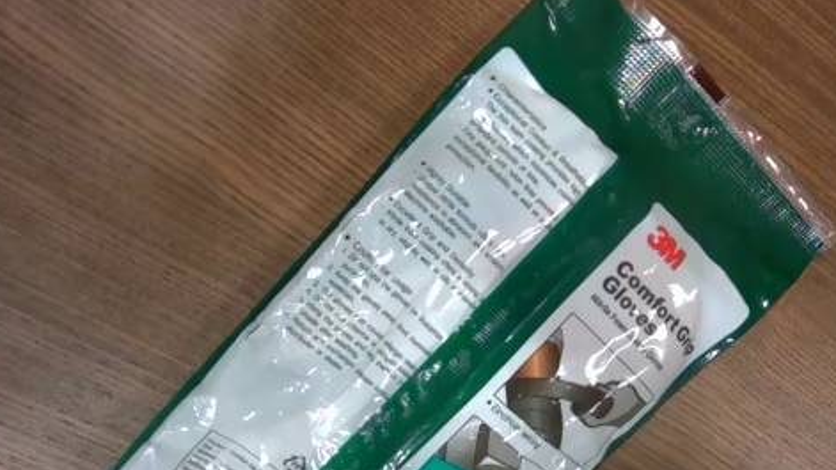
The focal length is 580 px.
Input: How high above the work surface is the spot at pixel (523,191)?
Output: approx. 1.6 cm
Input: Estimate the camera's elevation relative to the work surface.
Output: approx. 20.4 cm
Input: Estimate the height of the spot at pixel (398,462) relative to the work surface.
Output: approx. 1.9 cm
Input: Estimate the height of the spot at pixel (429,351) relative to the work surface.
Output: approx. 1.7 cm
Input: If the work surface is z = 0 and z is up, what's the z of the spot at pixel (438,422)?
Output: approx. 1.9 cm
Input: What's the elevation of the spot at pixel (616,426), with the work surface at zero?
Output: approx. 1.5 cm
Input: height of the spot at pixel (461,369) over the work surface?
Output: approx. 1.9 cm
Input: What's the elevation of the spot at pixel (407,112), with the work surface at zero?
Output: approx. 0.0 cm
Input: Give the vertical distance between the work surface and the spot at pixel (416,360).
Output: approx. 1.7 cm
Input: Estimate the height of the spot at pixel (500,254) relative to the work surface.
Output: approx. 1.7 cm
